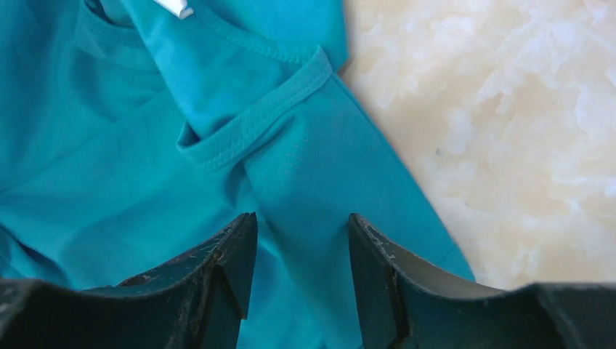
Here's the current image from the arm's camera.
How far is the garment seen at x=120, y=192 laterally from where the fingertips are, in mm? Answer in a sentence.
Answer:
To be in line with the garment seen at x=120, y=192, the fingertips should slide 123 millimeters left.
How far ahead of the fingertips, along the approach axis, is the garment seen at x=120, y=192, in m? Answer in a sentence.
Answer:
The gripper's remaining advance to be level with the garment seen at x=120, y=192 is 0.048 meters.
